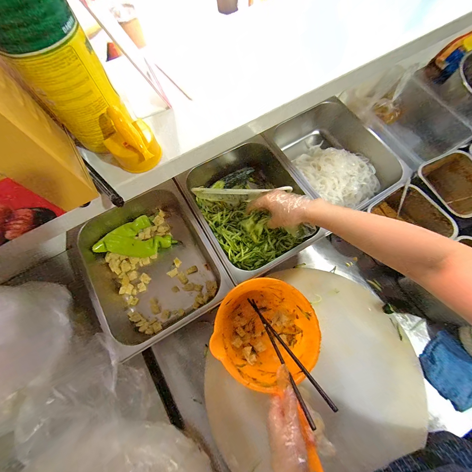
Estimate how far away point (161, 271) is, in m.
0.456
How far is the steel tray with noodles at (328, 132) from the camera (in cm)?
60.8
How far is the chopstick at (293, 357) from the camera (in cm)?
40.1
